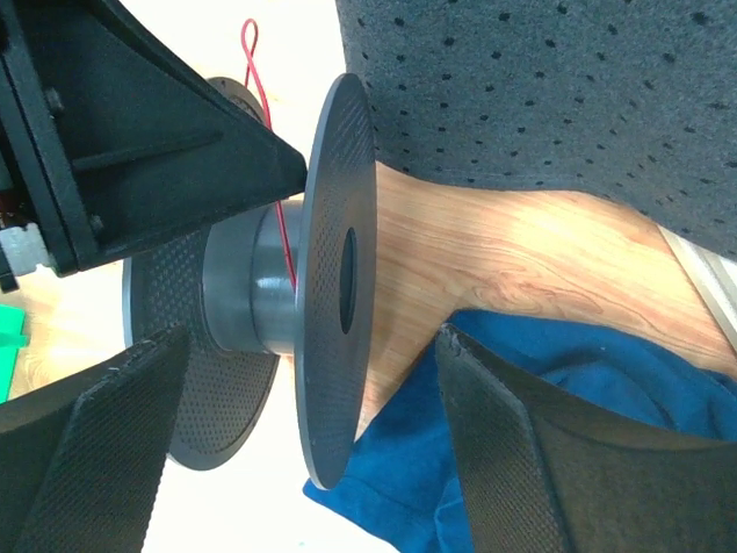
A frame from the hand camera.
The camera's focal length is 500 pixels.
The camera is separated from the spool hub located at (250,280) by 22.0 cm.
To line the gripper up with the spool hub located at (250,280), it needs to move 3.0 cm to the left.
